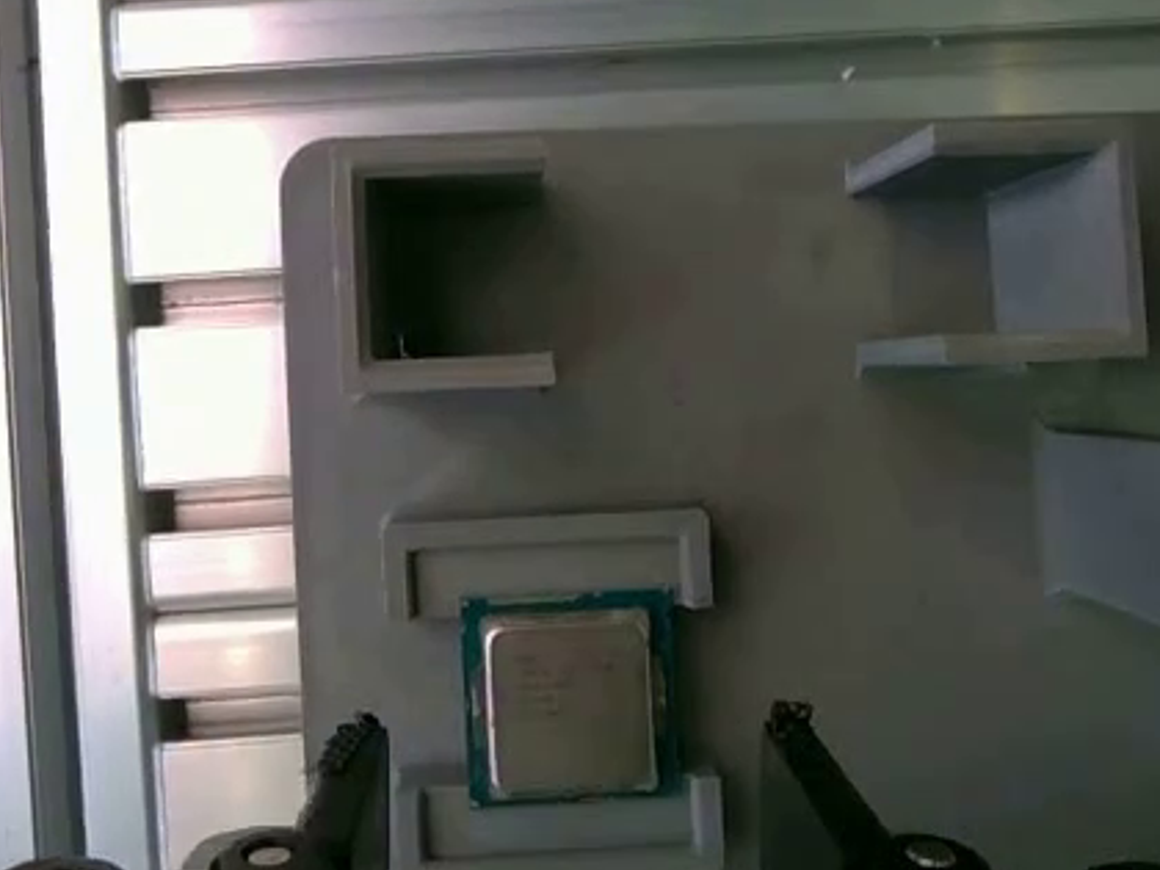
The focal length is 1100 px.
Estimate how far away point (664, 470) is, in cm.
20.7
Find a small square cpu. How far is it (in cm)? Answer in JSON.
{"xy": [564, 675], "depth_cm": 19.1}
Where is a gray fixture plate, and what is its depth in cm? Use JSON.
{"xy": [700, 274], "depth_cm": 20.8}
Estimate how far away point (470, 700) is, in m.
0.193
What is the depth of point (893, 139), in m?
0.211
